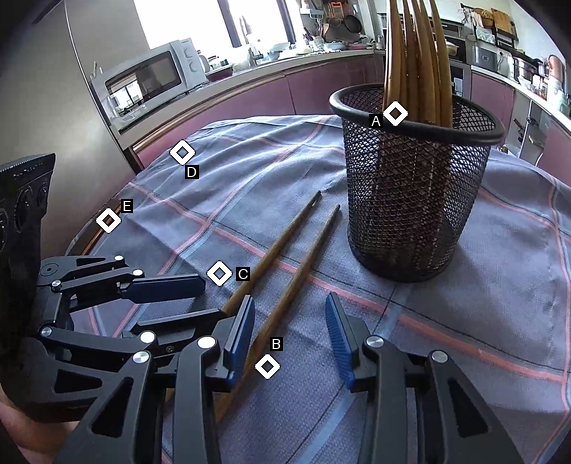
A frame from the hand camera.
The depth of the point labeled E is 27.1 cm.
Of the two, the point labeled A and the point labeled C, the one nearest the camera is the point labeled A.
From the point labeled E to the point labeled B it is 32.9 cm.
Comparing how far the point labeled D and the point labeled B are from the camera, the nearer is the point labeled B.
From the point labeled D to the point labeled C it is 29.2 cm.
